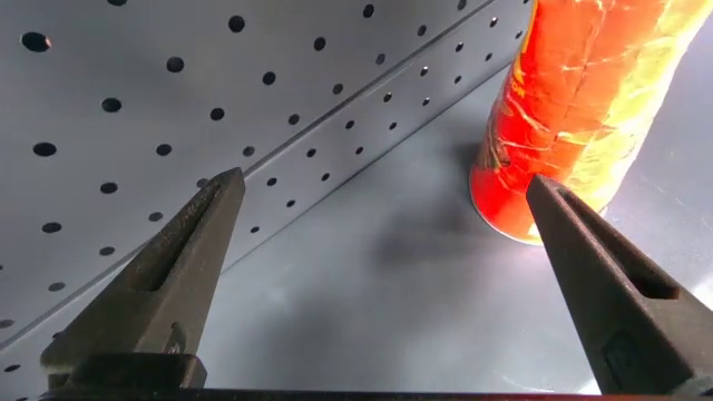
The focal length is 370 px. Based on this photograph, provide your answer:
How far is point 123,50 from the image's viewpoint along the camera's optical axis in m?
0.114

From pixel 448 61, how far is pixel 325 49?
8.6 cm

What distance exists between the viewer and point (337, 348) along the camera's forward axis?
18.0 cm

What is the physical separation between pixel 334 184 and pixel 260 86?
8.4 cm

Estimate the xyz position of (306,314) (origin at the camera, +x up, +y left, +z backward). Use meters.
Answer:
(-0.056, 0.025, -0.190)

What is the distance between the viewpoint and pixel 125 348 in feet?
0.219

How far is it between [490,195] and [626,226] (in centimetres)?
6.9

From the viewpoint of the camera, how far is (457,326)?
17.6 centimetres

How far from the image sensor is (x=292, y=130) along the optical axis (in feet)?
0.583

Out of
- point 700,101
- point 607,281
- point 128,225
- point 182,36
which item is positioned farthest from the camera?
point 700,101

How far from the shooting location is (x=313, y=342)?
18.3cm

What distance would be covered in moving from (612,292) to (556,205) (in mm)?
31

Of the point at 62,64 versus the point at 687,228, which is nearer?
the point at 62,64

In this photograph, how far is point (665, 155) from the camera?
0.197 metres

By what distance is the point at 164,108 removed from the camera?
134 millimetres

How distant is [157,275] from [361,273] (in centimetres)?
12.4

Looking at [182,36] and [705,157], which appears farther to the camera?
[705,157]

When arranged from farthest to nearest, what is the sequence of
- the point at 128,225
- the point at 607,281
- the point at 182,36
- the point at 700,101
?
the point at 700,101 > the point at 128,225 > the point at 182,36 > the point at 607,281

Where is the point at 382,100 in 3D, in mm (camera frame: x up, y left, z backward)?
(58, -16, -200)

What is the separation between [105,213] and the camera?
0.149 metres

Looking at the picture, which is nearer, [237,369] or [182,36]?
[182,36]

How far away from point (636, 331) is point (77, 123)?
0.167 m

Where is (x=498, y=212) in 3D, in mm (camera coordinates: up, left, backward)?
(-3, -75, -189)
